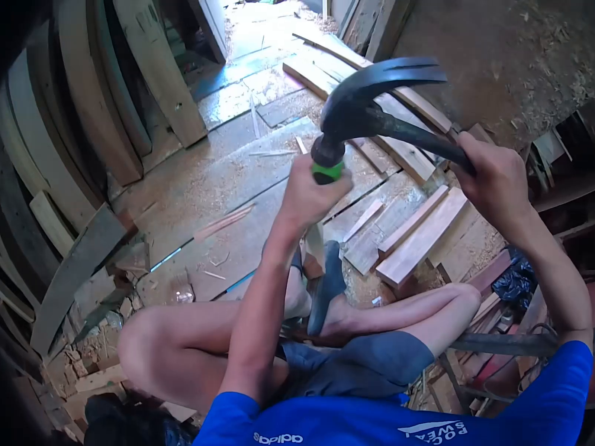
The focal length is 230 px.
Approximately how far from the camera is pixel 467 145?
6.19 inches

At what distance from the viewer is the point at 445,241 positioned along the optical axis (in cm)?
65.9

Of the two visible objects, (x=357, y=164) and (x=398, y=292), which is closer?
(x=398, y=292)

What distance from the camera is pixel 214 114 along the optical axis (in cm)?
74.9

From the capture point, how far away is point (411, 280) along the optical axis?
2.044 ft

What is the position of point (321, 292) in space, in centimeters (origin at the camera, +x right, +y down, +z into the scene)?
(5.7, 17.1, 53.9)

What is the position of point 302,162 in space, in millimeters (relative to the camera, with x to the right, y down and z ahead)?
(5, -66, 245)

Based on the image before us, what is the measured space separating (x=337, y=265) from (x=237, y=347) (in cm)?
34.4

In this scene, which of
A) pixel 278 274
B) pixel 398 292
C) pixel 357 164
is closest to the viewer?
pixel 278 274

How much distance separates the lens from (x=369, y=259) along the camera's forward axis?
0.654 m

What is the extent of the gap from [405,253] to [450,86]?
0.728 metres

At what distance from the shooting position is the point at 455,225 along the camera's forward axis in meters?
0.666

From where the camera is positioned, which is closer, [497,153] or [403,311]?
[497,153]

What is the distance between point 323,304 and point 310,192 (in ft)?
1.236

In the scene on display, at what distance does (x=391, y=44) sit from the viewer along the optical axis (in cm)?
71.9

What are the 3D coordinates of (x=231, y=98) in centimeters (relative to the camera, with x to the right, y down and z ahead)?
(-26.8, -47.4, 76.2)

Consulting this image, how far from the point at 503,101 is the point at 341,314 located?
0.936m

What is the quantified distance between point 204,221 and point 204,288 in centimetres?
19.9

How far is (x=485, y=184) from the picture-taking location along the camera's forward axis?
0.162 m

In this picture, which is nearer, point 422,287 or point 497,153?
point 497,153

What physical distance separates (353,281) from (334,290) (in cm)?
12.1

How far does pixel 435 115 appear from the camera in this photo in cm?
71.3

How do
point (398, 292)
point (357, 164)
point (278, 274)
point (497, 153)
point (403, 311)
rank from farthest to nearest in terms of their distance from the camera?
point (357, 164), point (398, 292), point (403, 311), point (278, 274), point (497, 153)
